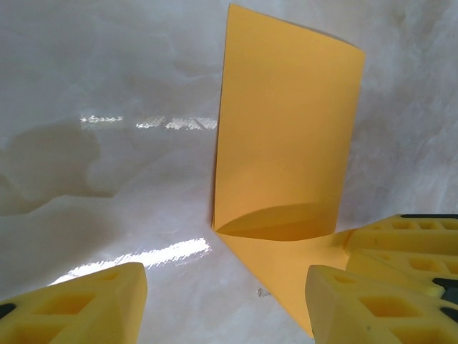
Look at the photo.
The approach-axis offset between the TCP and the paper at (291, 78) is 76 millimeters.
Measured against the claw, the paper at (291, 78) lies right.
